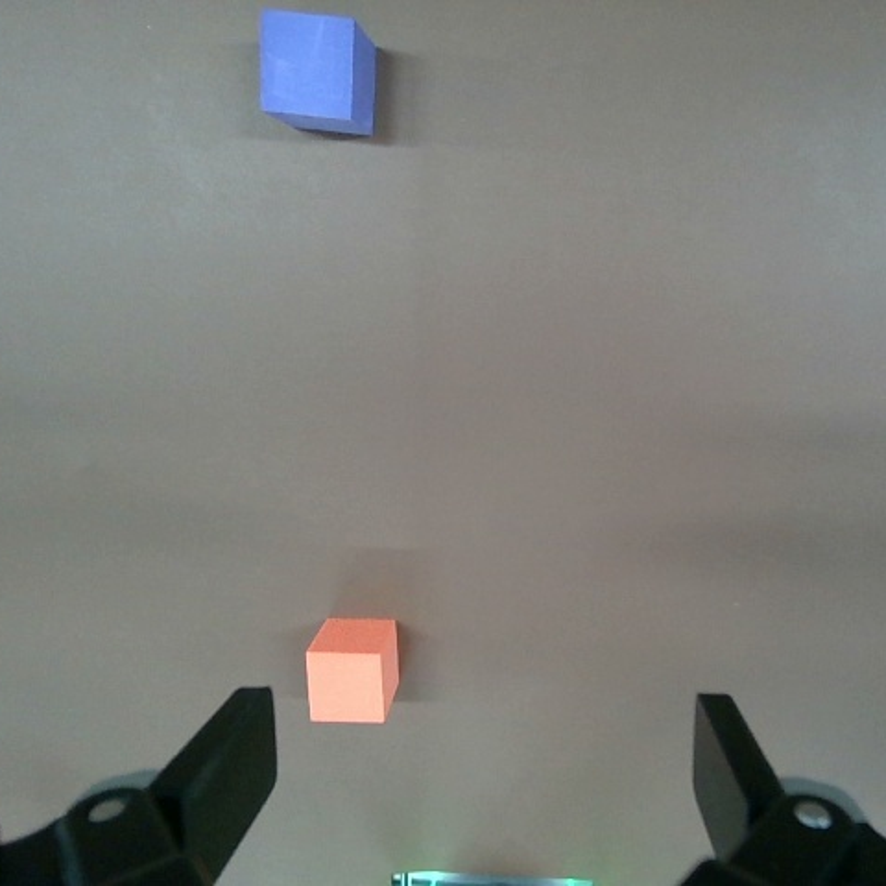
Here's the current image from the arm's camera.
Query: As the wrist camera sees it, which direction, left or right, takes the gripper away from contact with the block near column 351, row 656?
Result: Right.
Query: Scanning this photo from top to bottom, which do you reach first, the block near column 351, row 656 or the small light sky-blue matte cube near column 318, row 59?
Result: The small light sky-blue matte cube.
